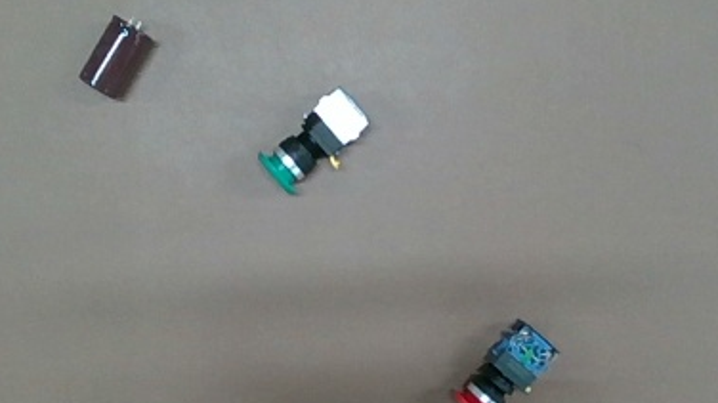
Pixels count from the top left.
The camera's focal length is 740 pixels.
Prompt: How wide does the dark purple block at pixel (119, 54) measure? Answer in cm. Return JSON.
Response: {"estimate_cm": 3.3}

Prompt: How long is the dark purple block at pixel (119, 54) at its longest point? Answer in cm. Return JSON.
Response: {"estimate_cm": 5.4}

